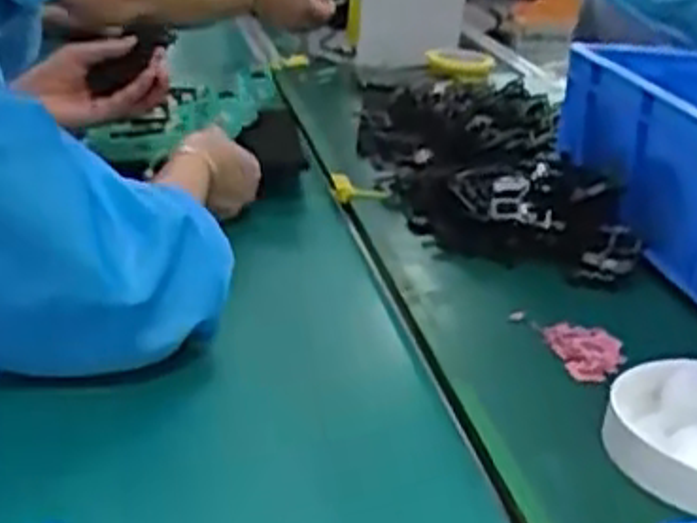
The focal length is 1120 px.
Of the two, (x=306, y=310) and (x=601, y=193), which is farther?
(x=306, y=310)

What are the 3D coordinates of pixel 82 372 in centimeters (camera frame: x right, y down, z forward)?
(-17.3, 7.3, 73.0)

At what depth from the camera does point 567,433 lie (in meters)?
0.717

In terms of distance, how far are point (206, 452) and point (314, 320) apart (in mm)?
356

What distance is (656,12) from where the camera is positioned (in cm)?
193.8

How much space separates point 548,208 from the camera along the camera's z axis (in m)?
0.966

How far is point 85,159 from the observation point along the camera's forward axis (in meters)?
0.707

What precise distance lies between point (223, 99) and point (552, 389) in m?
0.419

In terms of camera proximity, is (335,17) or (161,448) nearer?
(161,448)

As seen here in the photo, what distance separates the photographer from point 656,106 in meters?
0.948

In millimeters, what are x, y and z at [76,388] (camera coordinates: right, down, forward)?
(-185, 86, 762)

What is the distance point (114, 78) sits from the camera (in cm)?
90.1

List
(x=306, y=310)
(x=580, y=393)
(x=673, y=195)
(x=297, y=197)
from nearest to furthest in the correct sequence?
1. (x=580, y=393)
2. (x=673, y=195)
3. (x=297, y=197)
4. (x=306, y=310)

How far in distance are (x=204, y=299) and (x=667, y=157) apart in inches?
15.68

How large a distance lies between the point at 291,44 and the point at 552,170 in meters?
0.655

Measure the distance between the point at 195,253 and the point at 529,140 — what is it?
52.4 cm

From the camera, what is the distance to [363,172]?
1141 mm

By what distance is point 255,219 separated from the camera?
104.4 centimetres

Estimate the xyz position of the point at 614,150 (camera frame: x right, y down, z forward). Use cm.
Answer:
(24.0, -10.0, 100.4)

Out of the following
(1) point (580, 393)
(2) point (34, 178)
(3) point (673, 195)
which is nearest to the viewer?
(2) point (34, 178)

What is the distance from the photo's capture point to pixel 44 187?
2.152 feet

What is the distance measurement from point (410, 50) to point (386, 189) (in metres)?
0.549

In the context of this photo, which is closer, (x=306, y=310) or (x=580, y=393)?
(x=580, y=393)
